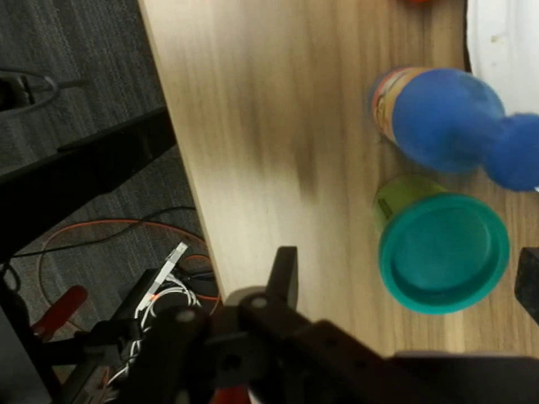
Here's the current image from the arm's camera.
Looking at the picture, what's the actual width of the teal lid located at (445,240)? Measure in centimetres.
5.0 centimetres.
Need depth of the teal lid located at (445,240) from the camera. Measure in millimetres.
162 millimetres.
